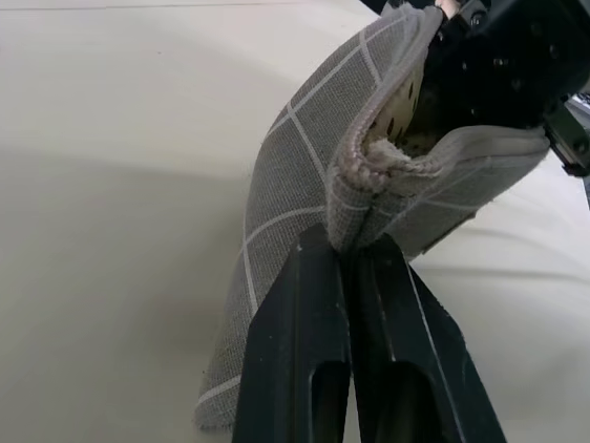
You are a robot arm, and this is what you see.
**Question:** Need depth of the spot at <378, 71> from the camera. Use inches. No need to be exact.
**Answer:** It's 5 inches away.

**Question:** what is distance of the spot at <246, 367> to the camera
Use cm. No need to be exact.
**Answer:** Looks like 6 centimeters.

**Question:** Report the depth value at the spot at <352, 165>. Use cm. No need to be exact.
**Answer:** 7 centimeters.

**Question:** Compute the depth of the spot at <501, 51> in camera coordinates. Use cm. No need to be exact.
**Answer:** The depth is 13 centimeters.

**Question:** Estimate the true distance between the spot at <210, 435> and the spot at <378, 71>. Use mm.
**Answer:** My estimate is 108 millimeters.

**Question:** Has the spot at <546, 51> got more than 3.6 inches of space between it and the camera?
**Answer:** Yes

